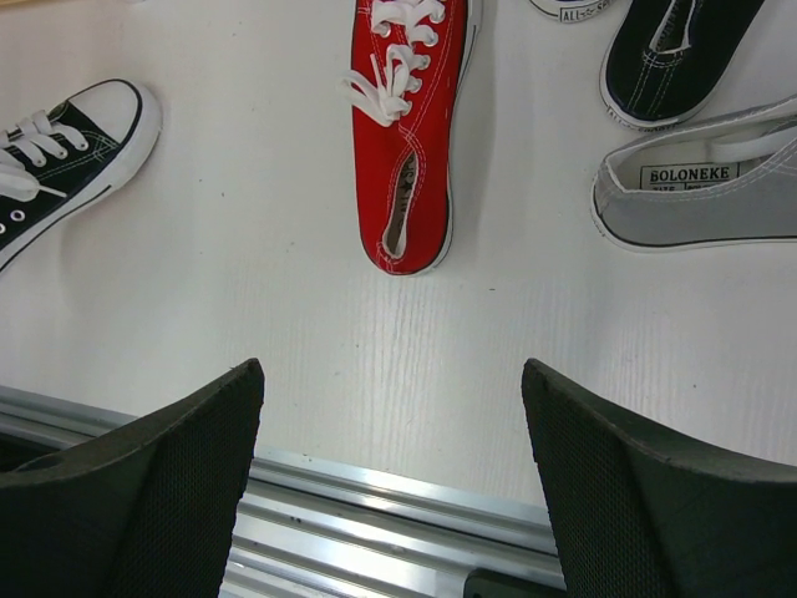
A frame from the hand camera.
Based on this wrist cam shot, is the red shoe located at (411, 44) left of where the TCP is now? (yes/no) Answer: No.
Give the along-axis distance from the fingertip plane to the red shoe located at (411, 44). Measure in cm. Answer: 24.3 centimetres.
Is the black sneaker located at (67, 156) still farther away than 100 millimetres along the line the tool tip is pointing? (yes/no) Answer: Yes.
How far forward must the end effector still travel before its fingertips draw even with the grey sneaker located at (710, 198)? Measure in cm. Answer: 11.2 centimetres.
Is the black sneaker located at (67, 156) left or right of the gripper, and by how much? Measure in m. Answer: Left 0.287 metres.
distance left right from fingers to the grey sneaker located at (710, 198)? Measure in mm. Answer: Right 159 millimetres.
